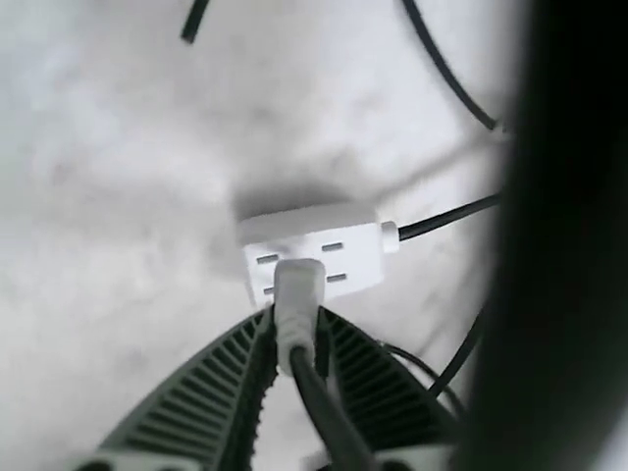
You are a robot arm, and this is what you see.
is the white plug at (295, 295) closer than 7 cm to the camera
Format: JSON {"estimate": false}
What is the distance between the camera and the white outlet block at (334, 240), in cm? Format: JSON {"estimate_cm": 15}
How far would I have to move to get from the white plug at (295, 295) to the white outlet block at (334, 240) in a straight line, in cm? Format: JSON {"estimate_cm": 4}
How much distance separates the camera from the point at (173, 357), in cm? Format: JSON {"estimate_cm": 17}
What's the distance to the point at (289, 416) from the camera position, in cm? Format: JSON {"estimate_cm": 20}
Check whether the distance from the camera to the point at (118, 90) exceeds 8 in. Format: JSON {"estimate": false}
